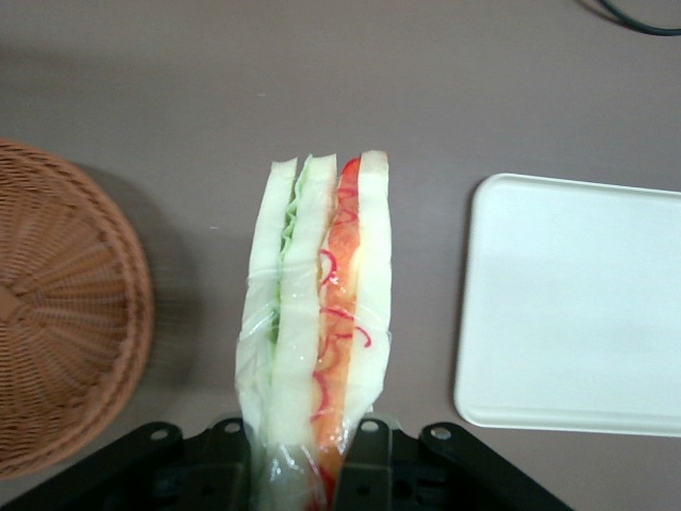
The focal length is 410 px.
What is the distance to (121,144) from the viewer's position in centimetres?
40.1

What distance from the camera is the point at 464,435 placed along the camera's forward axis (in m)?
0.109

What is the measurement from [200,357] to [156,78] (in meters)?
0.278

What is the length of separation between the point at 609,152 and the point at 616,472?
35.1cm

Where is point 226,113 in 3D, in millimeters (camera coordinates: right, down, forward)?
(-116, -146, 408)

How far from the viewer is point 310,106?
0.415 m

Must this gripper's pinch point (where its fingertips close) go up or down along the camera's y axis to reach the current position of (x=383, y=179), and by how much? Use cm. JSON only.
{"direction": "up", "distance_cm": 8.4}

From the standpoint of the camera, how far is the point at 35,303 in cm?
38.2

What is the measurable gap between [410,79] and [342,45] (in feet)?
0.253

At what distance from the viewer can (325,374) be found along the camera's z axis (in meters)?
0.115

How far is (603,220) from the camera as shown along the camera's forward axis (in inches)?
17.45

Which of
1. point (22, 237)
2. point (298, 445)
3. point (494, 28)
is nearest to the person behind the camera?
point (298, 445)

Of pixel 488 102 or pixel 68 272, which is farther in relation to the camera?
pixel 488 102

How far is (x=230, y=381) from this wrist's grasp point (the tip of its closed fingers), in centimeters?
28.1

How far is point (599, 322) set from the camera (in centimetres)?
44.6

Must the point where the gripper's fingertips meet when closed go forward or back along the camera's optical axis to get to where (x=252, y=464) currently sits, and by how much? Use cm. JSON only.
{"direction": "back", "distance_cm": 5.4}

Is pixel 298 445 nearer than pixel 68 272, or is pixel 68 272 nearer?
pixel 298 445

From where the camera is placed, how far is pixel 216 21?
1.328 feet

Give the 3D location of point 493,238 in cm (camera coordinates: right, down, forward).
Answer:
(15.7, -2.3, 43.3)

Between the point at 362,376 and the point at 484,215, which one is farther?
the point at 484,215

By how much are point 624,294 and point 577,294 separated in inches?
2.14

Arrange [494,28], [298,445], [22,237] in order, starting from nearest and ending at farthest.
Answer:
[298,445], [22,237], [494,28]

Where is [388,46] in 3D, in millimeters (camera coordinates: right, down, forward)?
(47, -219, 420)

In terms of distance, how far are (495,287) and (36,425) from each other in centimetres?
46.4

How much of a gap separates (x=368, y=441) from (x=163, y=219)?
0.360m

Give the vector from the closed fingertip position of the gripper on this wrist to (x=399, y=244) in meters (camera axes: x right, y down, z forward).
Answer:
(0.070, -0.070, 0.264)

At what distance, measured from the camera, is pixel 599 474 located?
0.453m
